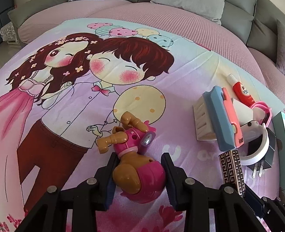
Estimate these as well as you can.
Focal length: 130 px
### Tell me the distance from the viewpoint to pixel (149, 21). Give it in centimetres.
35.6

### Which of the patterned bar at (232, 168) and the cartoon bedspread at (74, 103) is at the greater distance from the camera?
cartoon bedspread

### Looking at this photo, what's the depth of pixel (126, 148) in centimetres?
10.4

### How far is pixel (180, 20) from me, looking through this camera in centimetres?
39.3

### Which is nearer to us in this shot, pixel (134, 7) or pixel (220, 125)?
pixel (220, 125)

